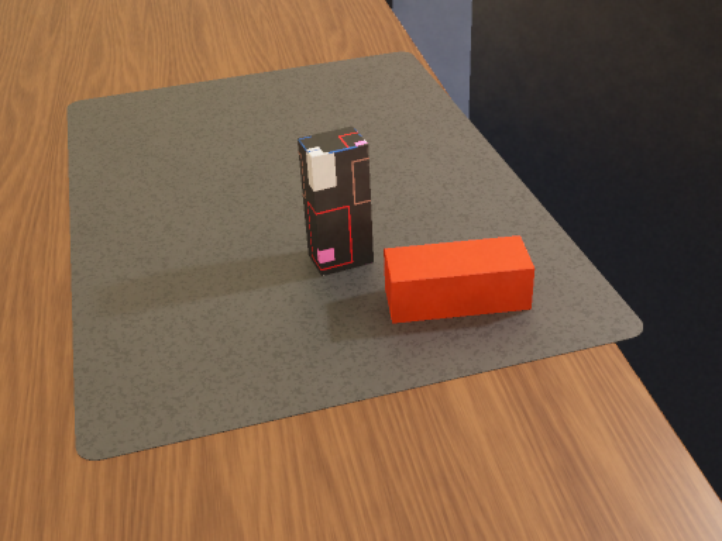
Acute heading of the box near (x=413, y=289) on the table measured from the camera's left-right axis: 6°
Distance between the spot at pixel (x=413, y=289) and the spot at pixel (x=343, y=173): 11 centimetres
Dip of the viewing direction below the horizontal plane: 36°
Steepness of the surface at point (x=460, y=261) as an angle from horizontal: 0°
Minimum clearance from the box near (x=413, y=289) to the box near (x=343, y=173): 4 centimetres
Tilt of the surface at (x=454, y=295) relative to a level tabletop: 90°
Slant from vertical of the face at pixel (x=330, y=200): 0°
